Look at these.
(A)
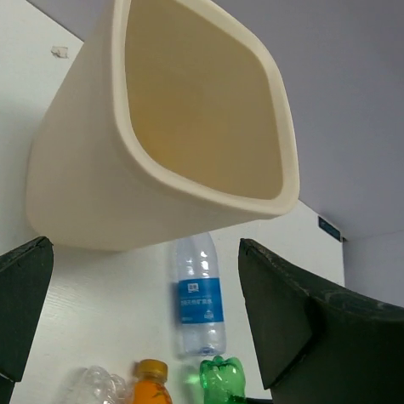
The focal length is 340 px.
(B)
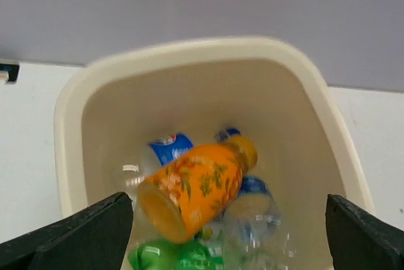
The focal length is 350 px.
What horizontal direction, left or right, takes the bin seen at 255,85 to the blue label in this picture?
Left.
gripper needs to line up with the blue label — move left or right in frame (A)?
Right.
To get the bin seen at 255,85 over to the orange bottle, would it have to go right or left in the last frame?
Left.
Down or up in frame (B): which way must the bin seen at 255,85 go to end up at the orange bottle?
Down.
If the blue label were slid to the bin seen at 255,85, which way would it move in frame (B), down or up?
Up.
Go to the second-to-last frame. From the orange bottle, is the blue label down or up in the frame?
Up.
